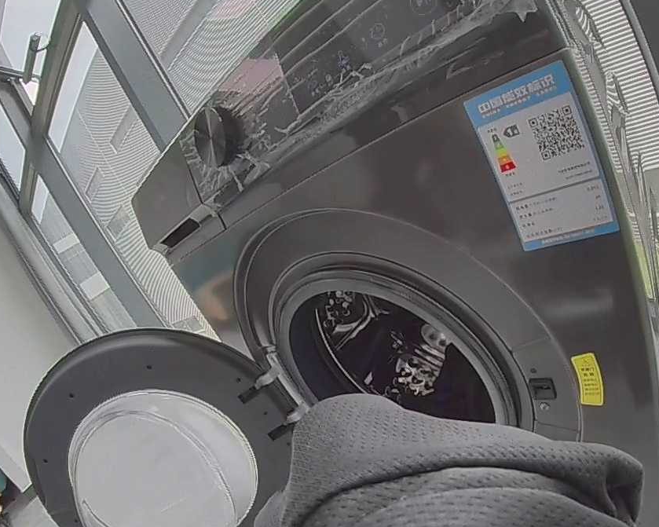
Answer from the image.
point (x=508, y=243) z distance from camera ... 28 cm.
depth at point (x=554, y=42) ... 20 cm.
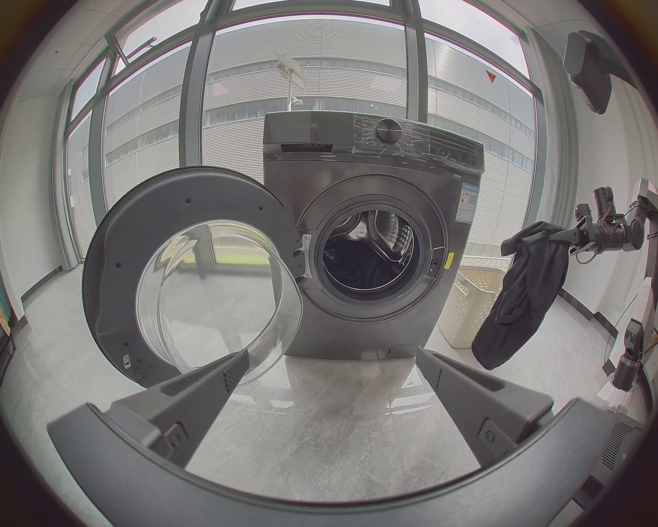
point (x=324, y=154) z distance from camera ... 37 cm.
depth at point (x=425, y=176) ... 38 cm.
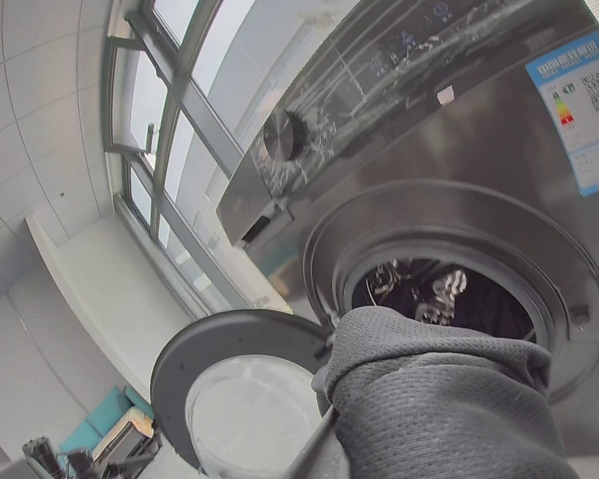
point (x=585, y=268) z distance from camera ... 13 cm.
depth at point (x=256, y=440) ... 39 cm.
